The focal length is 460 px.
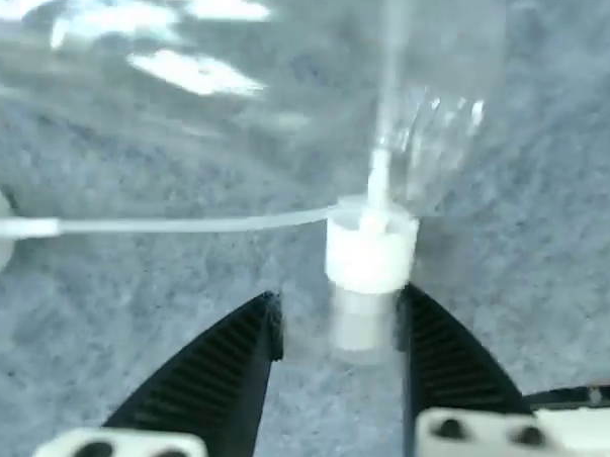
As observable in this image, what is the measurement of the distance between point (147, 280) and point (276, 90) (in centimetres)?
6.8

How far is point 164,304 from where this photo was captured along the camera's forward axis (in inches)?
5.56

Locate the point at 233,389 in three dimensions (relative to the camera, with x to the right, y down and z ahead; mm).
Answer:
(-14, 33, 92)

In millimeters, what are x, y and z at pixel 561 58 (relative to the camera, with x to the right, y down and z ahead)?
(62, -41, 110)

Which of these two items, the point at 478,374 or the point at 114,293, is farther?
the point at 114,293

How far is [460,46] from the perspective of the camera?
10.8cm

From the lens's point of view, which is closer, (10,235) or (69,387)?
(10,235)

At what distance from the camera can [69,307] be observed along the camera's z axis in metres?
0.140

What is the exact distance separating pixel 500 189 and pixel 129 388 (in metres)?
0.136

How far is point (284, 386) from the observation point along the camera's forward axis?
160 millimetres

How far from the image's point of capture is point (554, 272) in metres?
0.141

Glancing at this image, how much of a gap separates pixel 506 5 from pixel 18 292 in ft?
0.496

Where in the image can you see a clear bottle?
[433,142]

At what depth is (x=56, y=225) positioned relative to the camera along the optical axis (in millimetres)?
127

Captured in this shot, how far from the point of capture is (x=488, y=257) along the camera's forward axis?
5.41 inches

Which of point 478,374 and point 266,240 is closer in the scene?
point 478,374

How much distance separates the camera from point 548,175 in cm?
12.5

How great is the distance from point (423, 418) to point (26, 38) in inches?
4.51
